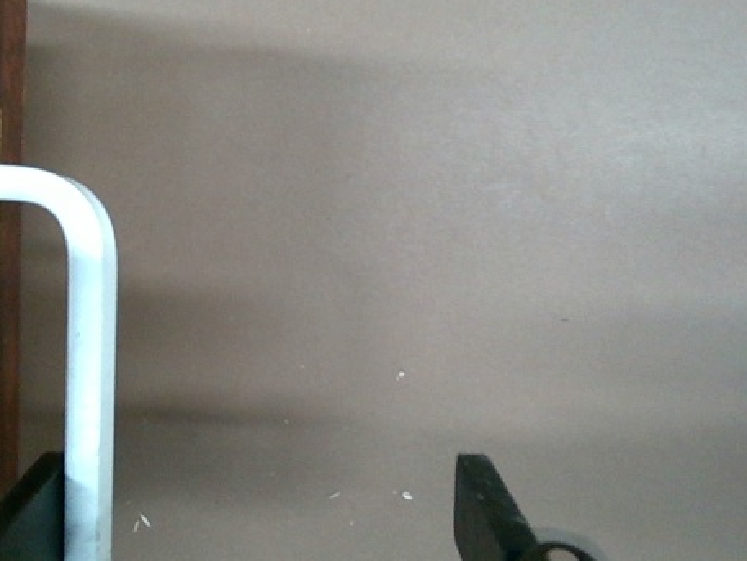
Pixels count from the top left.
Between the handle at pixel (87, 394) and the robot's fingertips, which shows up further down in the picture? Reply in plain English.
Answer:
The robot's fingertips are further down in the picture.
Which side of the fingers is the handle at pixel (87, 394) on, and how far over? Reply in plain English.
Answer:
To line the gripper up with the handle at pixel (87, 394), it needs to move 36 millimeters left.
